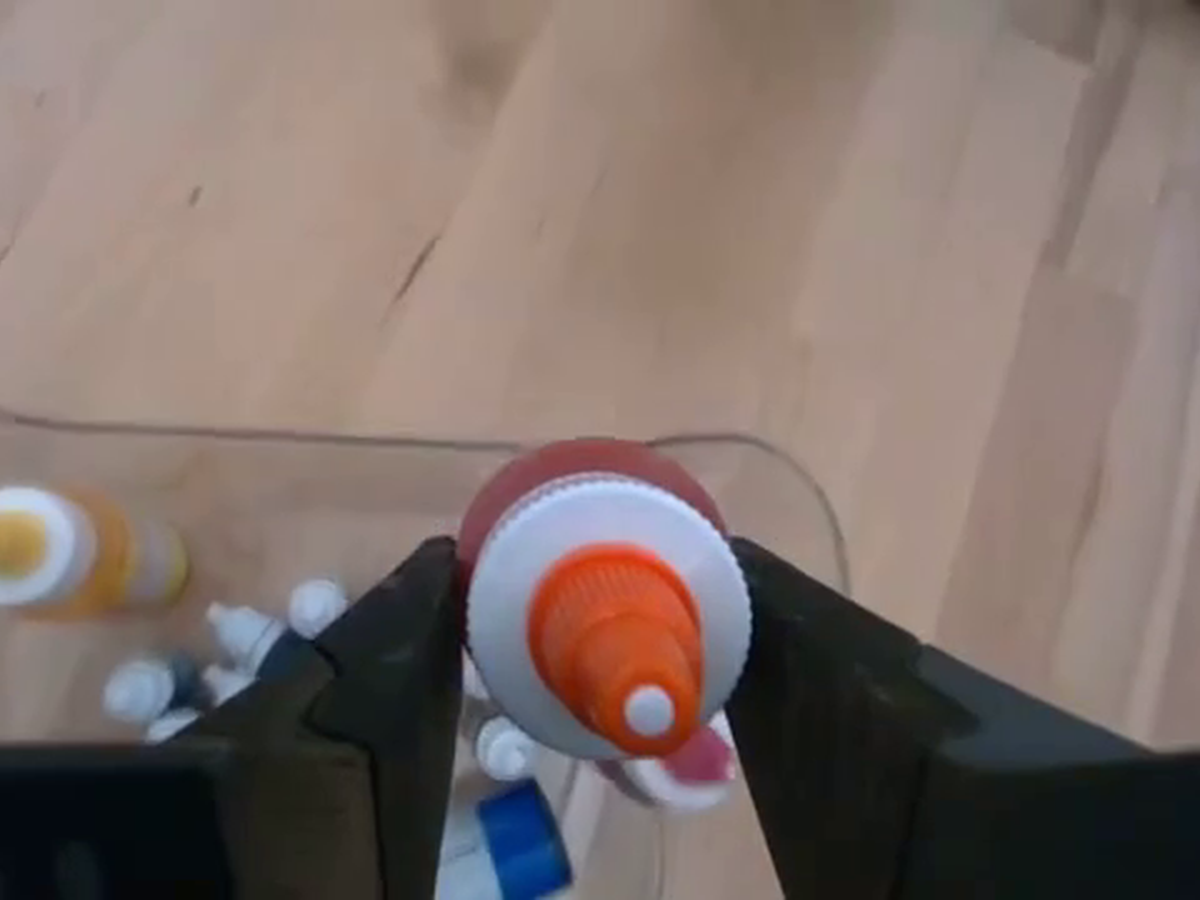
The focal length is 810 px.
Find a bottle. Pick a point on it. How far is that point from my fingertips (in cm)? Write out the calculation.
Where the fingertips would meet: at (571, 586), depth ≈ 10.9 cm
Bottle: at (53, 553), depth ≈ 18.3 cm
Forward = object depth − fingertip depth = 18.3 − 10.9 = 7.4 cm
Right of the fingertips ≈ -11.0 cm
Down from the fingertips ≈ 0.6 cm
Straight-line distance = √(forward² + right² + down²) = √(7.4² + (-11.0)² + 0.6²) = 13.3 cm
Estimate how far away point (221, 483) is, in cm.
28.8
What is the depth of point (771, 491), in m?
0.31
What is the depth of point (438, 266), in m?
0.32
